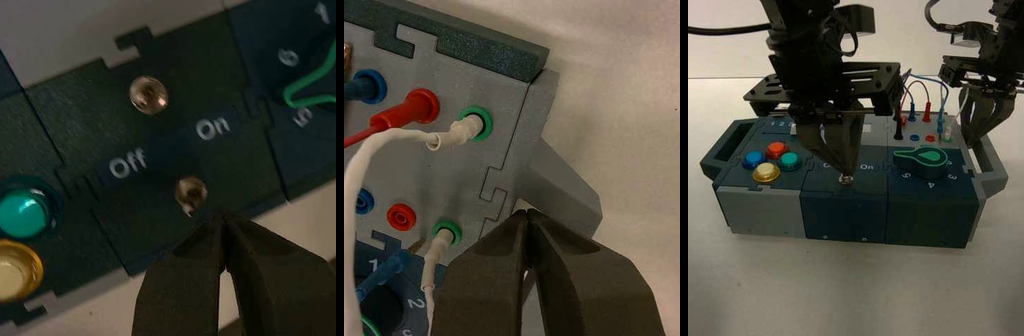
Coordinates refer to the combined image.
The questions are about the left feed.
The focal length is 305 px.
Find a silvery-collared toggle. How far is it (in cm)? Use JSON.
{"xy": [148, 93], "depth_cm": 14.6}
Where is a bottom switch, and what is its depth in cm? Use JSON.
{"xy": [190, 192], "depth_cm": 16.2}
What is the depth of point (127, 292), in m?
0.26
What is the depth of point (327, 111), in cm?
17.0
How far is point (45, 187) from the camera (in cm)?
14.3
